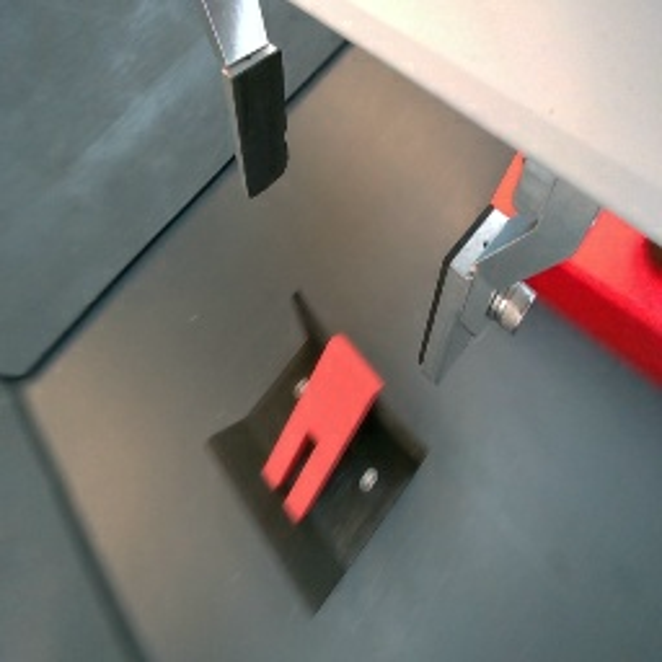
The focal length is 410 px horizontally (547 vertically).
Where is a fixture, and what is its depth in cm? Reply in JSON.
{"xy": [355, 508], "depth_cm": 30.4}
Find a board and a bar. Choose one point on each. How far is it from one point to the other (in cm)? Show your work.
Board: at (616, 285), depth ≈ 28.1 cm
Bar: at (324, 422), depth ≈ 27.5 cm
Gap in the image plane ≈ 21.7 cm
Depth gap = 28.1 - 27.5 = 0.6 cm
Distance = √(gap in the image plane² + depth gap²) = √(21.7² + 0.6²) = 21.7 cm
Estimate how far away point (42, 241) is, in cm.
36.1
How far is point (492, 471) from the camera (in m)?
0.306
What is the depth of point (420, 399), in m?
0.327
